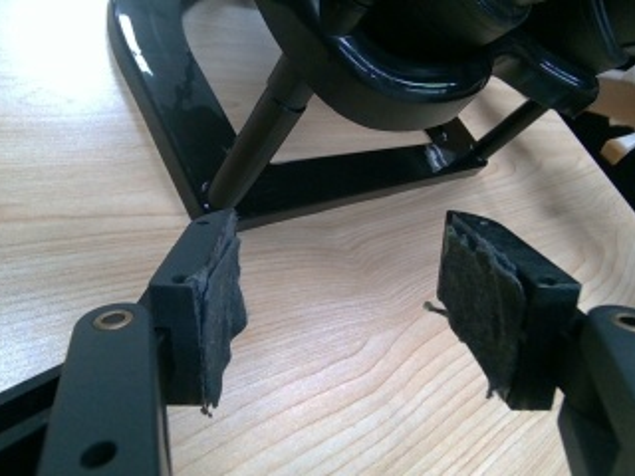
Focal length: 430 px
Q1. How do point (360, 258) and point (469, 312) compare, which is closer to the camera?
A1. point (469, 312)

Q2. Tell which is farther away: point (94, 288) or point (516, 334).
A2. point (94, 288)

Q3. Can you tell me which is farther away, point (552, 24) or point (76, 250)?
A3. point (552, 24)

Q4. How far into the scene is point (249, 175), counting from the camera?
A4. ~172 millimetres

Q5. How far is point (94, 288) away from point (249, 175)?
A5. ~73 millimetres

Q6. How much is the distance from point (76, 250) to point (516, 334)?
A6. ~152 millimetres

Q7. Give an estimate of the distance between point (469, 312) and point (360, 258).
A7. ~145 millimetres

